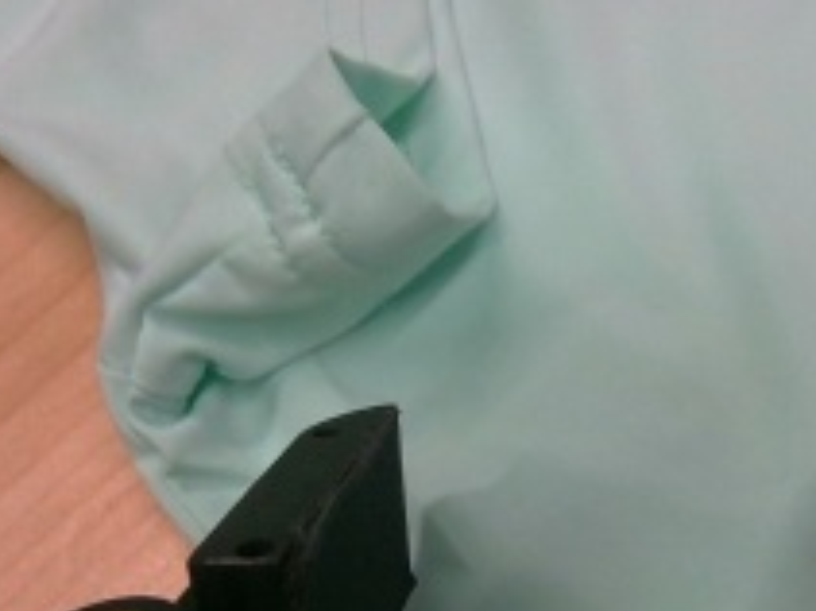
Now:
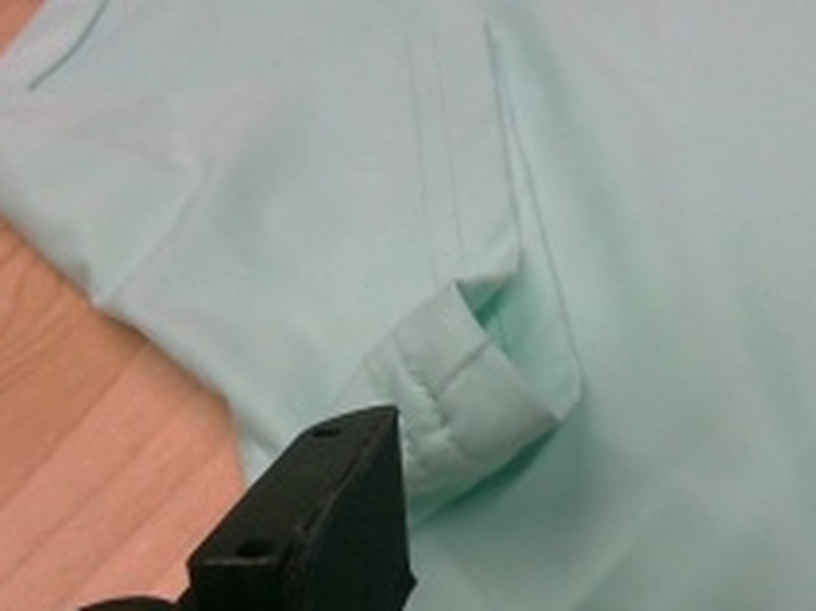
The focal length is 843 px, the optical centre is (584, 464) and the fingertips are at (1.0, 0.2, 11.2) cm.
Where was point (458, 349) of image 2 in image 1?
[329, 124]
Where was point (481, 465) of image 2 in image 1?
[377, 279]
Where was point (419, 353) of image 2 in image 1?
[285, 132]
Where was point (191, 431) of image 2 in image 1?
[53, 261]
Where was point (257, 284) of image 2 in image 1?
[128, 98]
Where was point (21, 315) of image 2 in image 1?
out of view
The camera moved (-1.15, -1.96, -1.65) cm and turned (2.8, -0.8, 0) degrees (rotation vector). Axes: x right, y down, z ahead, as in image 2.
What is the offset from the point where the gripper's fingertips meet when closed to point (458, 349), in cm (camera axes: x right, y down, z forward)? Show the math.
Match in image 1: (329, 124)
Lens distortion: small
Without the rotation = (329, 124) rotated by (-2.8, 0.8, 0) degrees = (346, 172)
Shift in y = 172 − 349 = -177 px
Pixels from centre = 172 − 464 = -292 px
Depth = (focal length × move down − pixels from centre × move ahead) ÷ shift = (843 × (-1.96) − (-292) × (-1.65)) ÷ (-177) = (-1652.28 − 481.8) ÷ (-177) = -2134.08 ÷ (-177) = 12.1 cm
Right of the camera = (x − centre x) × depth ÷ focal length = (458 − 584) × 12.1 ÷ 843 = -1.8 cm
Down from the camera = (y − centre y) × depth ÷ focal length = (349 − 464) × 12.1 ÷ 843 = -1.7 cm
From the fingertips = (right, down, depth) − fingertips = (-1.8, -1.7, 12.1) − (1.0, 0.2, 11.2) = (-2.8, -1.9, 0.9) cm
Between the fingers? maybe
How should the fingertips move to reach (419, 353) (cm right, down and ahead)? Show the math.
Match in image 1: (285, 132)
Lens distortion: small
Without the rotation = (285, 132) rotated by (-2.8, 0.8, 0) degrees = (303, 180)
Shift in y = 180 − 353 = -173 px
Pixels from centre = 180 − 464 = -284 px
Depth = (focal length × move down − pixels from centre × move ahead) ÷ shift = (843 × (-1.96) − (-284) × (-1.65)) ÷ (-173) = (-1652.28 − 468.6) ÷ (-173) = -2120.88 ÷ (-173) = 12.3 cm
Right of the camera = (x − centre x) × depth ÷ focal length = (419 − 584) × 12.3 ÷ 843 = -2.4 cm
Down from the camera = (y − centre y) × depth ÷ focal length = (353 − 464) × 12.3 ÷ 843 = -1.6 cm
From the fingertips = (right, down, depth) − fingertips = (-2.4, -1.6, 12.3) − (1.0, 0.2, 11.2) = (-3.4, -1.8, 1.1) cm
Between the fingers? no
